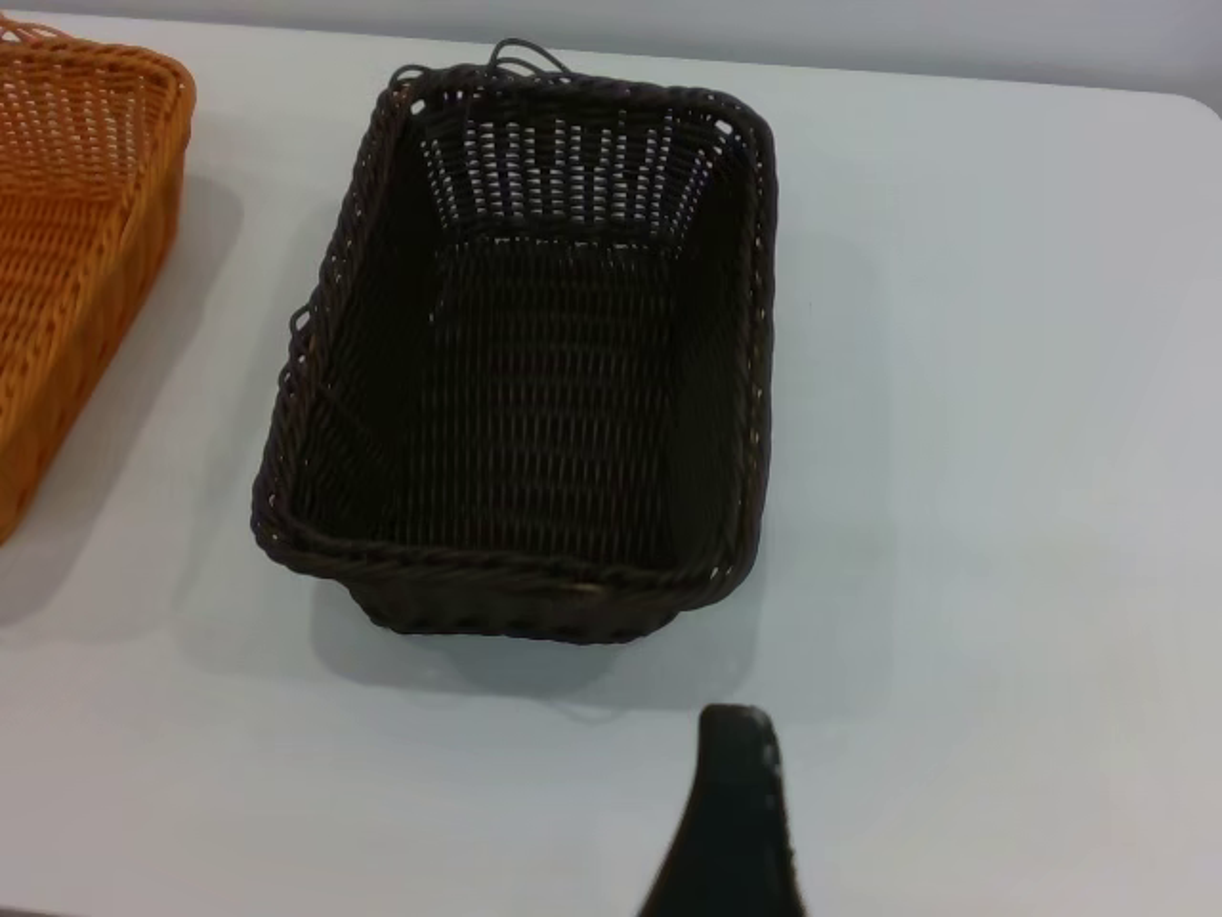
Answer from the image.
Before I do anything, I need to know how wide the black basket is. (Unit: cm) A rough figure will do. My estimate is 21 centimetres.
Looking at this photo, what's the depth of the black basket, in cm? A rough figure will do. Close to 60 centimetres.
